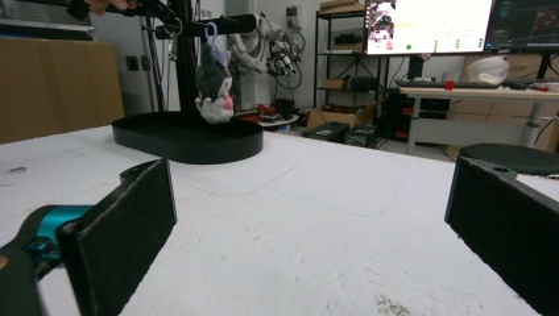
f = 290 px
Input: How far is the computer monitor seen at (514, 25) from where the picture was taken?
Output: It's about 1.397 metres away.
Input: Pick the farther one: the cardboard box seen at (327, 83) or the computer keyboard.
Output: I'd go with the cardboard box.
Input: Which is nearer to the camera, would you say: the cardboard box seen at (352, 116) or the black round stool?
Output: The nearer one is the black round stool.
